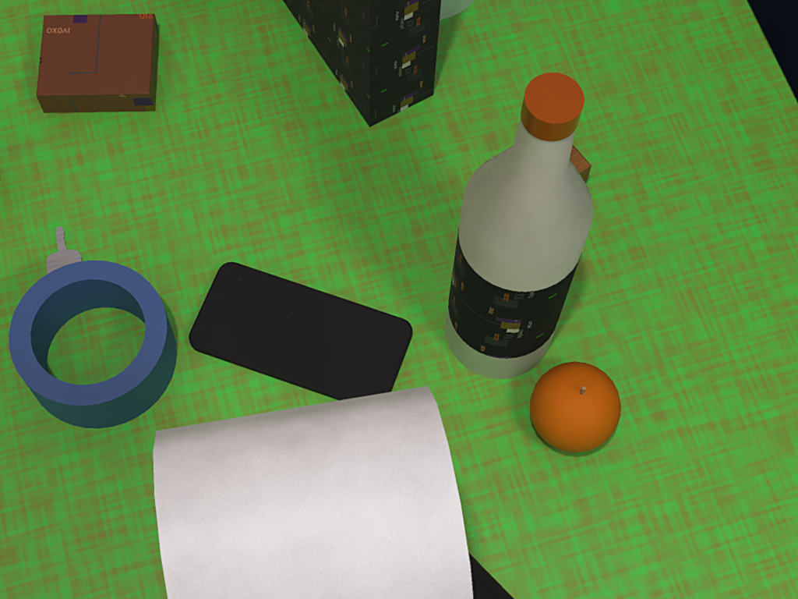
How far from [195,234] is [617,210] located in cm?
31.3

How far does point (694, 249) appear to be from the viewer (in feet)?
3.080

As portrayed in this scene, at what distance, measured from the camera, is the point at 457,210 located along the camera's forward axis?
0.948 m

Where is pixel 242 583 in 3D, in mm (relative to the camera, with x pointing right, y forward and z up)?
(-59, 482, -107)

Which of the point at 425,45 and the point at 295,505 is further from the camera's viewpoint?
the point at 425,45

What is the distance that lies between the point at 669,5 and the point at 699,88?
81 millimetres

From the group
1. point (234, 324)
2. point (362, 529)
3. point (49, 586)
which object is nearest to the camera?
point (362, 529)

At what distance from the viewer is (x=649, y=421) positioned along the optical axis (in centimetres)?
88.4

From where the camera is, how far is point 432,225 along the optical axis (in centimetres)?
94.2

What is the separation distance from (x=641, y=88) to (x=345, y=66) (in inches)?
9.17

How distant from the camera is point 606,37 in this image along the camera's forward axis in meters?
1.013

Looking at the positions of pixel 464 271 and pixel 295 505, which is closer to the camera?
pixel 295 505

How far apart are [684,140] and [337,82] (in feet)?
0.890

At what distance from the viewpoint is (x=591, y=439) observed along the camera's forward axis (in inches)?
32.90

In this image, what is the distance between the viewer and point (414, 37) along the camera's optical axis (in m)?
0.900

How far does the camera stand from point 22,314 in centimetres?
85.5

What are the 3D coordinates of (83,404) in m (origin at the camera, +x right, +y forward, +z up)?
(-0.205, 0.830, -0.068)
